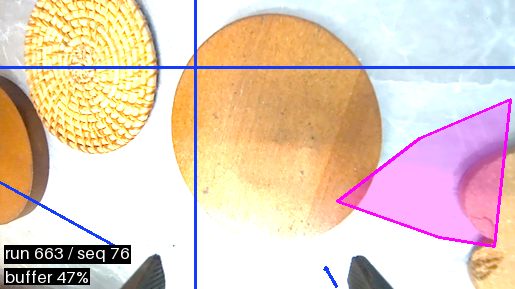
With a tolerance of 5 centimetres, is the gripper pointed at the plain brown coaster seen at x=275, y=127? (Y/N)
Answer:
Y
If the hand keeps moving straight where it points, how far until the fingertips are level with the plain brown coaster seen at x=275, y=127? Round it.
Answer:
6 centimetres
